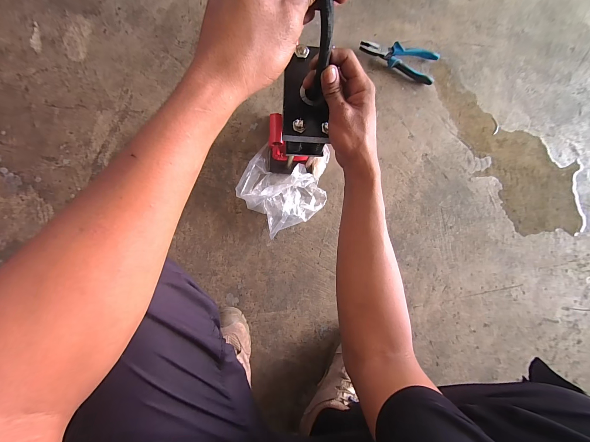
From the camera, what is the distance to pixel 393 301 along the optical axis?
12.55 inches

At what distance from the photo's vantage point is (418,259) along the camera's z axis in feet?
2.049

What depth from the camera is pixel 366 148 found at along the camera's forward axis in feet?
1.072

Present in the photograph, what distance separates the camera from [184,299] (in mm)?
249

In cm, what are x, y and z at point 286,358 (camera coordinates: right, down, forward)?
(-2.0, 31.7, 58.5)

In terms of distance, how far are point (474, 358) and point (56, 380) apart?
2.609ft

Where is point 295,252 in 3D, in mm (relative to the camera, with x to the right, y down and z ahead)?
(0, 75, 595)

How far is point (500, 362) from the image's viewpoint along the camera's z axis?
24.95 inches

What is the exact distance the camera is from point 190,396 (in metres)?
0.244

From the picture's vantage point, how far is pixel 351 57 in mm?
307

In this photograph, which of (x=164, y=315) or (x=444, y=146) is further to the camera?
(x=444, y=146)

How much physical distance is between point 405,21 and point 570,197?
2.056ft

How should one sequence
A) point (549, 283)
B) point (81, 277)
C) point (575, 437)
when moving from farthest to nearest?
point (549, 283) > point (575, 437) > point (81, 277)

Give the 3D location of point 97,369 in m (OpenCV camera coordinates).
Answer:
(-0.136, 0.103, 0.175)

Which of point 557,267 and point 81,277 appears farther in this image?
point 557,267

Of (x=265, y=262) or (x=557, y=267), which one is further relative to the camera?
(x=557, y=267)

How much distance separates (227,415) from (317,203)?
0.420 m

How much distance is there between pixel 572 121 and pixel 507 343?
60.2 centimetres

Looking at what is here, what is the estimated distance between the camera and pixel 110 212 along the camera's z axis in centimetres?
16.2

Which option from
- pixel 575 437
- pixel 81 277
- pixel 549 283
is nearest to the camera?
pixel 81 277

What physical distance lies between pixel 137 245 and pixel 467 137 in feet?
2.489

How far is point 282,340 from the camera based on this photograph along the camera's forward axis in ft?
1.918

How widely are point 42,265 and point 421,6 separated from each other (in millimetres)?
882
